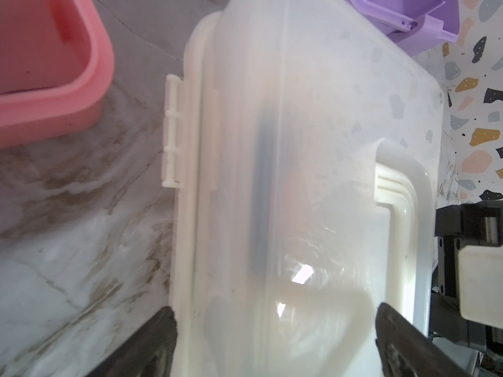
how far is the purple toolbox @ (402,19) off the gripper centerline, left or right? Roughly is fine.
right by 5 in
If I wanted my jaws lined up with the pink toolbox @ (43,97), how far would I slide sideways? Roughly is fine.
left by 3 in
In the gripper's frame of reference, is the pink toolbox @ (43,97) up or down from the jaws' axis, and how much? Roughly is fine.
up by 3 in
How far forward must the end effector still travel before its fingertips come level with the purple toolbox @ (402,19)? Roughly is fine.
about 8 in
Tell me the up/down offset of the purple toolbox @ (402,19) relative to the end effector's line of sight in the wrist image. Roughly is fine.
up by 5 in
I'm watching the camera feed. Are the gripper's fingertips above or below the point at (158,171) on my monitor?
below
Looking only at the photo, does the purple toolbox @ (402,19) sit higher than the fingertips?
yes
